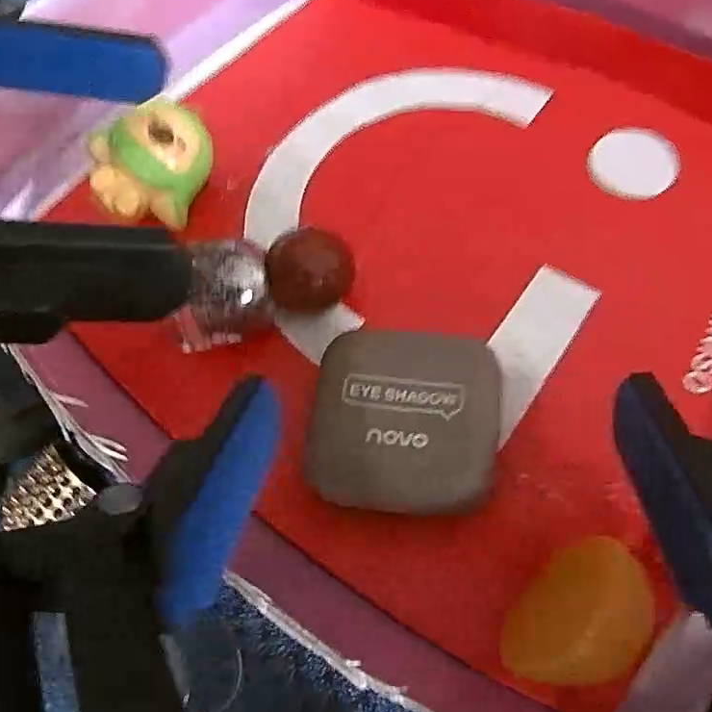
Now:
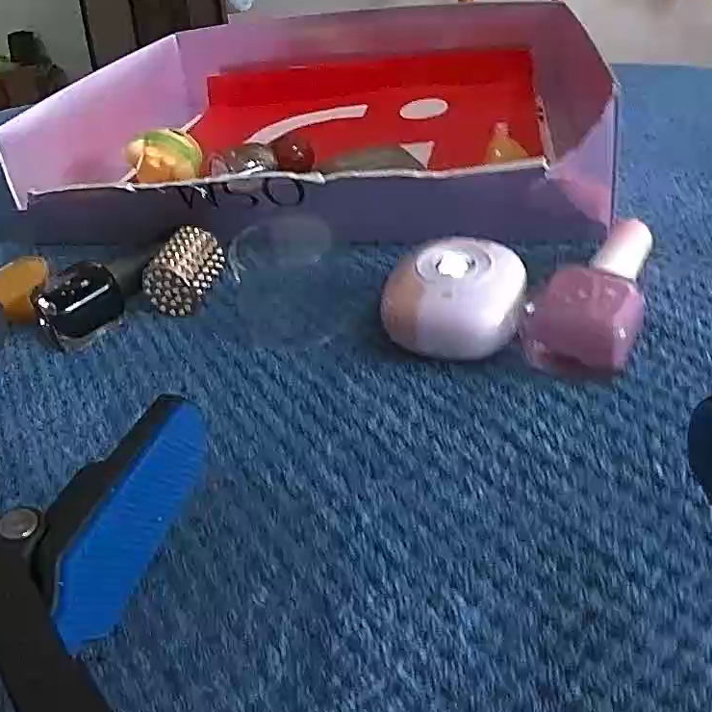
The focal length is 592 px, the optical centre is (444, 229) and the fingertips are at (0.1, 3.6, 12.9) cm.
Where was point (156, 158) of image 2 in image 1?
[105, 190]
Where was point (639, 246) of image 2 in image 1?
out of view
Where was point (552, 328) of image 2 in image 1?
out of view
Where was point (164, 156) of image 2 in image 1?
[122, 184]
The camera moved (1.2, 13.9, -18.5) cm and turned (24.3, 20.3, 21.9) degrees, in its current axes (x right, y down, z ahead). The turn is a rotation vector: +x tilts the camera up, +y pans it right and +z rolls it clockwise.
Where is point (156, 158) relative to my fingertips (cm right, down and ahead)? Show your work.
Same point in image 1: (105, 190)
Lens distortion: noticeable, but triangulation still works here
Corrected for the turn = (105, 190) rotated by (-24.3, -20.3, -21.9) degrees = (-272, 749)
Parallax in y = 749 − 158 = 591 px
Pixels from centre = 749 − 229 = 520 px
Depth = (focal length × move down − pixels from centre × move ahead) / parallax = (592 × 13.9 − 520 × (-18.5)) / 591 = (8228.8 − (-9620)) / 591 = 17848.8 / 591 = 30.2 cm
Right of the camera ≈ -16.2 cm
Down from the camera ≈ -4.0 cm
From the fingertips = (right, down, depth) − fingertips = (-16.2, -4.0, 30.2) − (0.1, 3.6, 12.9) = (-16.3, -7.6, 17.3) cm
Would closing now pinch that exact spot? no
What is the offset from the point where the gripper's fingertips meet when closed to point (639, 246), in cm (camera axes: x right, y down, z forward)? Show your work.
Same point in image 1: out of view, so can't triangulate
Depth ≈ 21.6 cm
Right of the camera ≈ 7.4 cm
Down from the camera ≈ 0.7 cm
From the fingertips = (right, down, depth) − fingertips = (7.4, 0.7, 21.6) − (0.1, 3.6, 12.9) = (7.3, -2.9, 8.7) cm
Would closing now pinch that exact spot? no
